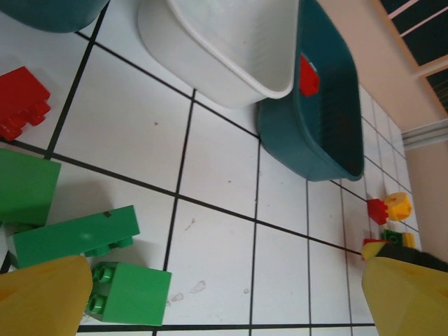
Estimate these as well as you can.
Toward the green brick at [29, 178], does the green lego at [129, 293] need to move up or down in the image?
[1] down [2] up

2

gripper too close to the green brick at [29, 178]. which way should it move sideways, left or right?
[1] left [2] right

2

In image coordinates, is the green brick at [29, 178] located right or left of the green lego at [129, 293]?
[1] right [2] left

2

